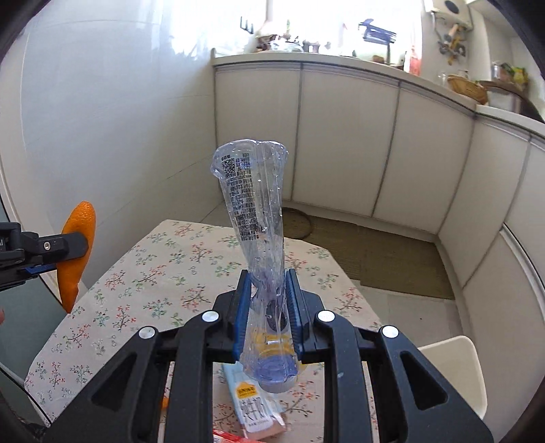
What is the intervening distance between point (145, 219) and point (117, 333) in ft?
1.56

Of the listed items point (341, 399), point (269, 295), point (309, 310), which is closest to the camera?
point (341, 399)

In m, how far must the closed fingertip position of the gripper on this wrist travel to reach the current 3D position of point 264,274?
0.02

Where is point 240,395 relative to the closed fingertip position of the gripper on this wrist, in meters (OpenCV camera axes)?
(-0.035, 0.175, 0.067)

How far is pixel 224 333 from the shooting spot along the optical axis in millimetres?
73

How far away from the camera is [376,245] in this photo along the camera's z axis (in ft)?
2.96

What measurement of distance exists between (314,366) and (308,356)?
0.863 feet

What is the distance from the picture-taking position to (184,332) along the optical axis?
66 mm

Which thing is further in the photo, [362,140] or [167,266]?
[362,140]

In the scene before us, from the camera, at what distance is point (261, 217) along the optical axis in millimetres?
104

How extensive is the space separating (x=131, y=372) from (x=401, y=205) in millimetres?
1060

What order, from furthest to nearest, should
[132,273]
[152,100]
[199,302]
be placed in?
1. [152,100]
2. [132,273]
3. [199,302]

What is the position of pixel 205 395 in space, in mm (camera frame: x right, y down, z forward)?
(-18, 48, 43)

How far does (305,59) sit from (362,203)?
69.2 cm

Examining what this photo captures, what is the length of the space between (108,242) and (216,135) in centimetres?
71.2

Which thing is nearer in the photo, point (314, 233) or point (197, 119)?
point (197, 119)

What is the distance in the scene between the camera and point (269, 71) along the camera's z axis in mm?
714

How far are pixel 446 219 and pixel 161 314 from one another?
1.19m

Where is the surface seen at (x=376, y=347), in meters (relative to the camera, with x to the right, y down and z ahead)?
(0.041, 0.046, 0.062)

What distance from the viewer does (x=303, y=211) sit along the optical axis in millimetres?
1077

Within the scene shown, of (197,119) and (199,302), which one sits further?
(197,119)

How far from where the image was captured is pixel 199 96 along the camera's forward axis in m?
0.74

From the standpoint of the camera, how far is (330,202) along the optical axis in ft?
3.20

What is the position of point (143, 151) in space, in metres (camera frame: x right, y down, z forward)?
(-0.409, -0.244, 0.575)

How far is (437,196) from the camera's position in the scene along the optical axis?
74.8 centimetres

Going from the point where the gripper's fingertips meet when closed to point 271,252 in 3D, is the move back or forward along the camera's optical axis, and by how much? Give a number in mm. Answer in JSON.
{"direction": "back", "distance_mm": 21}

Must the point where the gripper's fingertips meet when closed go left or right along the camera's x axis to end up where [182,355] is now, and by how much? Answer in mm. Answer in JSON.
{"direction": "left", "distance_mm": 29}
